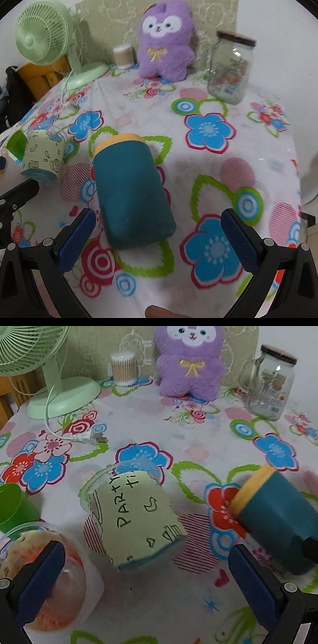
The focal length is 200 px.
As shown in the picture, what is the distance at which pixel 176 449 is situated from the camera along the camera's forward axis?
0.866 feet

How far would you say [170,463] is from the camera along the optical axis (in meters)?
0.247

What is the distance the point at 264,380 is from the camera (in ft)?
0.914

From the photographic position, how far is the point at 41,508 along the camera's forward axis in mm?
201

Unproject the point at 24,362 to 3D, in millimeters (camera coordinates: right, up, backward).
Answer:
(-209, 198, -209)

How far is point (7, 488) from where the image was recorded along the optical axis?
166 mm

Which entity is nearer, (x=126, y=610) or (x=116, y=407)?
(x=126, y=610)

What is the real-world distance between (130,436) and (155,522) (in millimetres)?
186

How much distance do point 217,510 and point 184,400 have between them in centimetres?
24.5

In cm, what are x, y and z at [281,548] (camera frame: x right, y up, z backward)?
(11.3, -5.7, -14.8)

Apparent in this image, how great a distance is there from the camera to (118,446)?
267mm

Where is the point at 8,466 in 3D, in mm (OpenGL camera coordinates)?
(-235, 29, -242)

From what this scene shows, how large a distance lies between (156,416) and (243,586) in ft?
0.949

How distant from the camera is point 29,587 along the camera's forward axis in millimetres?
61

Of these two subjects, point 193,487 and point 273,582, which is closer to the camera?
point 273,582

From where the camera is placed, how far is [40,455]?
25.6 centimetres

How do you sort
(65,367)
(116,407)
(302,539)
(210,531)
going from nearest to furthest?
(302,539) < (210,531) < (116,407) < (65,367)

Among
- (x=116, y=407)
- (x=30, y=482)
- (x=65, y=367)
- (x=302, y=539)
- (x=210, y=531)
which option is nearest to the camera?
(x=302, y=539)

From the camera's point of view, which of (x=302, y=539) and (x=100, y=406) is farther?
(x=100, y=406)

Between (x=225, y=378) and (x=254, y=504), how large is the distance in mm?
377

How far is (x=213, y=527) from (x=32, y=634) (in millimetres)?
213

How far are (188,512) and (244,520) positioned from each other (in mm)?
59

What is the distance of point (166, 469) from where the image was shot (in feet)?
0.789
